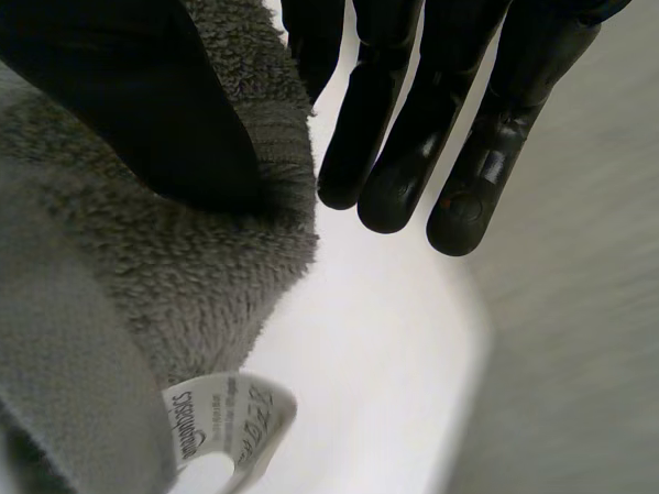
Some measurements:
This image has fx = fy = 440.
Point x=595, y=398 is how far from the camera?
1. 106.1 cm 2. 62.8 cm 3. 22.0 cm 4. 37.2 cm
2
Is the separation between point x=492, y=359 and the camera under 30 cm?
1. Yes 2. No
2
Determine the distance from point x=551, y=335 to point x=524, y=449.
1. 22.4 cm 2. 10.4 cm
1
